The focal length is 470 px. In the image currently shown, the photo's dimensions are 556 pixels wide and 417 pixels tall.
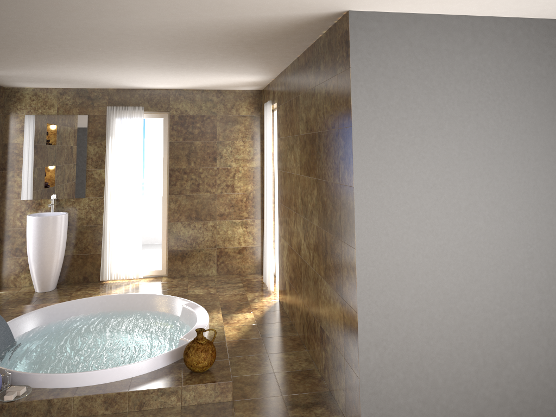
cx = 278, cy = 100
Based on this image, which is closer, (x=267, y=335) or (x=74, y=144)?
(x=267, y=335)

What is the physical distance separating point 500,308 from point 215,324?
7.90 feet

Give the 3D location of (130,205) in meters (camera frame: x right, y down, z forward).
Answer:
(-1.93, 1.37, 6.12)

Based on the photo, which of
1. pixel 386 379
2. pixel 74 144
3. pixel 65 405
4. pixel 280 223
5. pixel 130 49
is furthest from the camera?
pixel 74 144

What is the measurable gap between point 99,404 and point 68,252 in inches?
133

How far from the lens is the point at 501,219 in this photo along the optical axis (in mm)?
2913

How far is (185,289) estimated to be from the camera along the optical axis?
565 centimetres

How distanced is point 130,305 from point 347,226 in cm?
295

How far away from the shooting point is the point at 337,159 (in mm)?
3080

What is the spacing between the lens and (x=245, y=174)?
6.46 metres

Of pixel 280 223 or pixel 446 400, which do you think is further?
pixel 280 223

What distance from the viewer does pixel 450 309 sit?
2.79 metres

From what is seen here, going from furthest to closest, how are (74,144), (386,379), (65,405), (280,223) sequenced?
1. (74,144)
2. (280,223)
3. (65,405)
4. (386,379)

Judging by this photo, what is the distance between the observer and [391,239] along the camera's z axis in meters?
2.78

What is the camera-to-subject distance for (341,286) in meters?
2.98

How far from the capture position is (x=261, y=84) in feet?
20.1

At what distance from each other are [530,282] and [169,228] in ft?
14.8

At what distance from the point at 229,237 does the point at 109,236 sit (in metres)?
1.54

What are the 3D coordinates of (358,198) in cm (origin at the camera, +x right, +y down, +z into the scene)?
(48, 58, 277)

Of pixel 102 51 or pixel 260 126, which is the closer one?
pixel 102 51

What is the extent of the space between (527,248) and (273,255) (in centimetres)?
383

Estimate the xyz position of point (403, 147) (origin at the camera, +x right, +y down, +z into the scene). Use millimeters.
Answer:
(760, 284, 2850)

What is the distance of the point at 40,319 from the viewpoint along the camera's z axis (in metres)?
4.30
